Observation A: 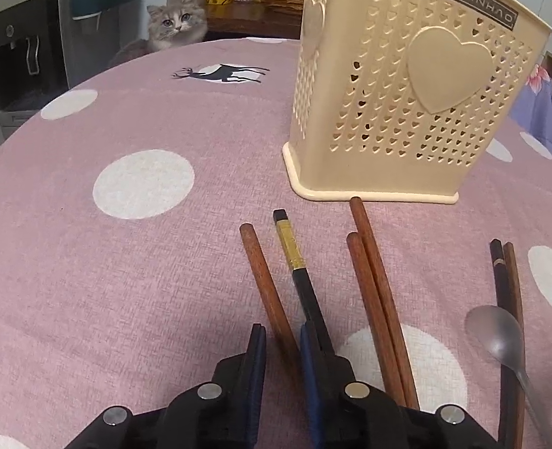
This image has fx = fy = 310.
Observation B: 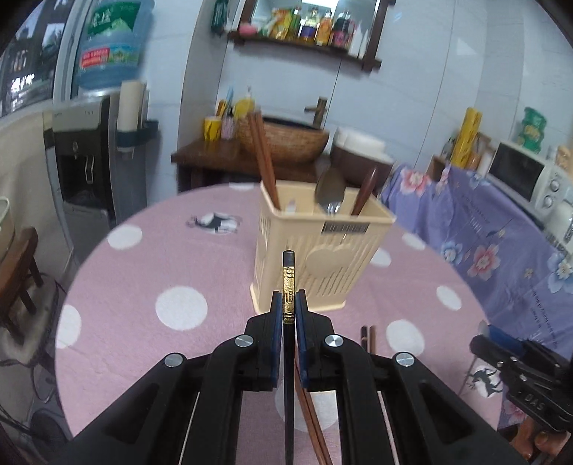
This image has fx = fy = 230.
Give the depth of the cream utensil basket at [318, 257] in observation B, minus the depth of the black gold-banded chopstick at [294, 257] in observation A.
7.7 cm

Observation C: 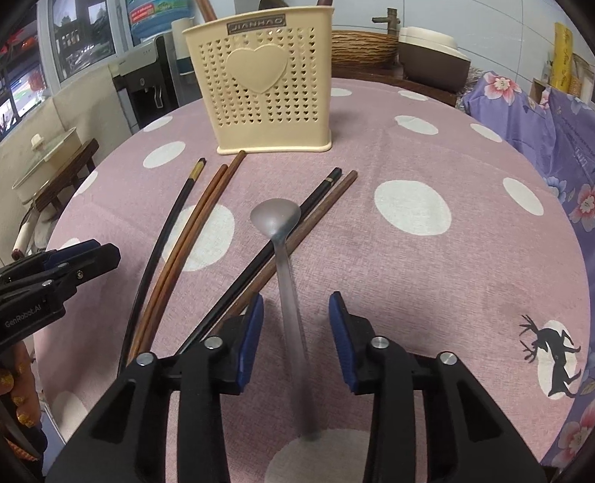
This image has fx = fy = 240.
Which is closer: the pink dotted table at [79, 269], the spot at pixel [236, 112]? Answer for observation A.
The pink dotted table at [79, 269]

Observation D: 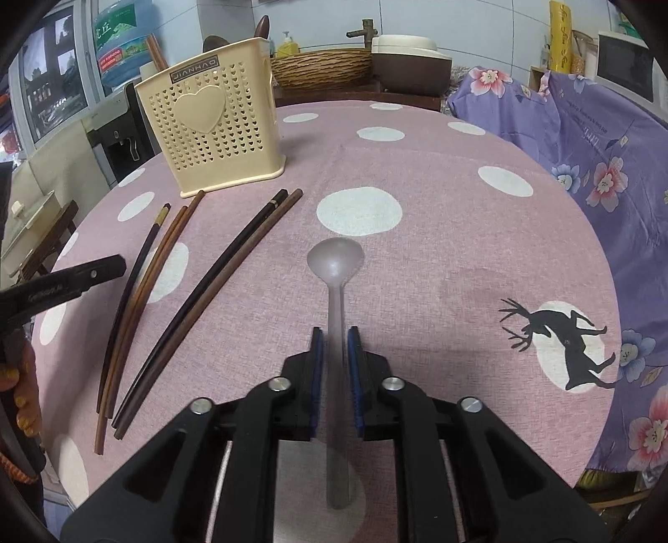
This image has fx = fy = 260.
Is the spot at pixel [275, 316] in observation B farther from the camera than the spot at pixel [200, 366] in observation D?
No

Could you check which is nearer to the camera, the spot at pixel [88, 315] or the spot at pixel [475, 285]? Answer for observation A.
The spot at pixel [88, 315]

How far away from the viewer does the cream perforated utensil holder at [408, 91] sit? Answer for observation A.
13.8 cm

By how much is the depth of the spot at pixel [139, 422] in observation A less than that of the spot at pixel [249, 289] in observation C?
7.1 cm

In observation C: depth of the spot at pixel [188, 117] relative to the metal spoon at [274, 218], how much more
20.1 cm

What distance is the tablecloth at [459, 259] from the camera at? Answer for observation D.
16.2 cm

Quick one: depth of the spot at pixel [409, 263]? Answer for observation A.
16.3 cm

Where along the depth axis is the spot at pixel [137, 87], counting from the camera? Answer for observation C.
64.4 cm

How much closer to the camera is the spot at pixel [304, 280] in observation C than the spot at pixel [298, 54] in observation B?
74.2 cm

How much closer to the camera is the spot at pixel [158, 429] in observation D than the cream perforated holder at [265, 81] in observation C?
8.1 cm

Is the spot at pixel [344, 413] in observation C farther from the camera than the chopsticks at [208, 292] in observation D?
No

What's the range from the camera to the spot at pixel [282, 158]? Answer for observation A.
21.7 cm

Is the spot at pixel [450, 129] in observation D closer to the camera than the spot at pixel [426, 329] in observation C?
No

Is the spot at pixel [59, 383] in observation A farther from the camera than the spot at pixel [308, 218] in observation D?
No

